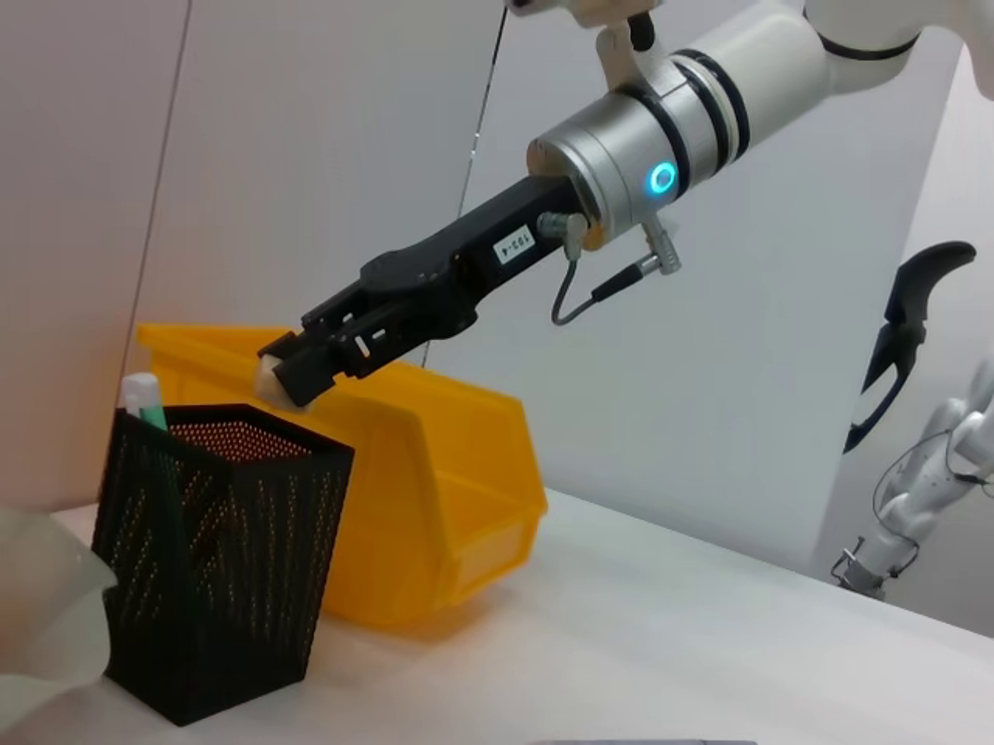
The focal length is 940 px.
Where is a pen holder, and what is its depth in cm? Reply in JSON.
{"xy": [219, 512], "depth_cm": 36.0}
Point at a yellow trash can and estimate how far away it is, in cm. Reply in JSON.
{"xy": [443, 512], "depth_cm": 47.1}
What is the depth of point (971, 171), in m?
2.310
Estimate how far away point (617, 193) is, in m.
0.421
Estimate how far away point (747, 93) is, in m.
0.433
